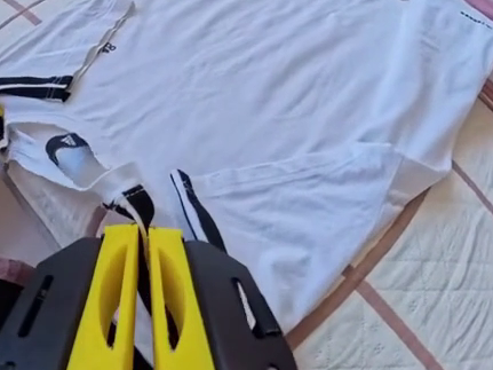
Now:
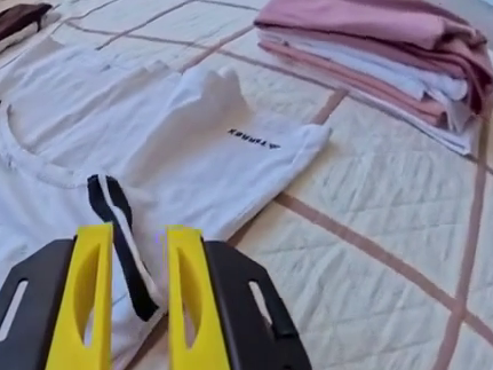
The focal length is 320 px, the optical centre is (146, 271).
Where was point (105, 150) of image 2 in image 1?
[310, 73]
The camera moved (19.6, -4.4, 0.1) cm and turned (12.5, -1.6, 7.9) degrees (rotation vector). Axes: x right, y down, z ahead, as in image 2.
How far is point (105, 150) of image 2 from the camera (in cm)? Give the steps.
Match in image 1: (310, 73)
Lens distortion: too large to triangulate
Depth ≈ 31.0 cm
